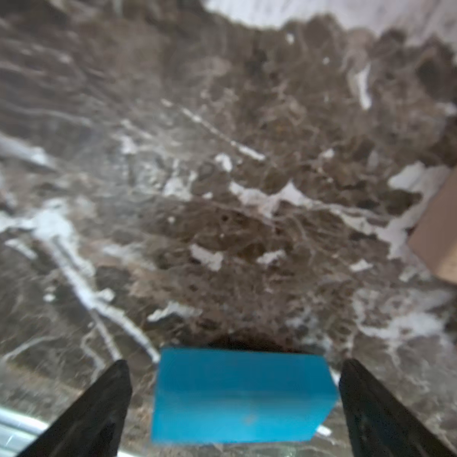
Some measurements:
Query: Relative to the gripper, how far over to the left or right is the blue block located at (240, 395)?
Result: 0.1cm to the right
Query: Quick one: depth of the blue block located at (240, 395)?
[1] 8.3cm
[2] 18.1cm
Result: 1
